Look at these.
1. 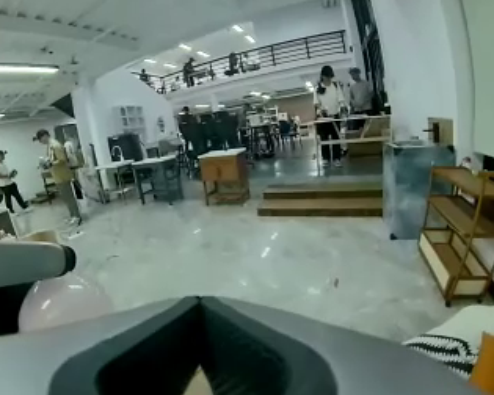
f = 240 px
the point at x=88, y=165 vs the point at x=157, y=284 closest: the point at x=157, y=284
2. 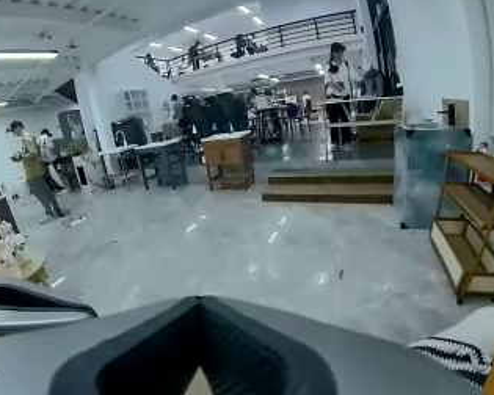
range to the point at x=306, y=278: 1.50 m
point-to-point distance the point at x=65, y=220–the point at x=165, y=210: 1.61 m
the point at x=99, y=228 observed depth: 2.49 m
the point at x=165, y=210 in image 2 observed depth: 2.79 m
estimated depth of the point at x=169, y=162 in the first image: 3.73 m
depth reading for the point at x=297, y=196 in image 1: 2.98 m
